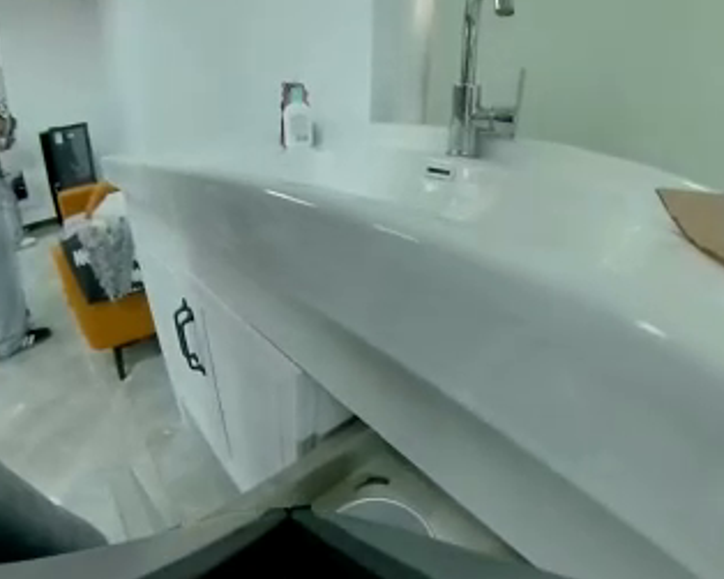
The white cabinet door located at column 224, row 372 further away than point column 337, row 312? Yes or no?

Yes.

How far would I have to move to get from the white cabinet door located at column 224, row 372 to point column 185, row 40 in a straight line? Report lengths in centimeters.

149.2 centimeters.

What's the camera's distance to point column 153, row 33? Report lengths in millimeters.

1380 millimeters.

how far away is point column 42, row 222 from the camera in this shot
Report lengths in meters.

2.549 meters.

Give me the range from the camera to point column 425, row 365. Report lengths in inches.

4.3 inches.

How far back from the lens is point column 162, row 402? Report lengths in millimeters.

961 millimeters.

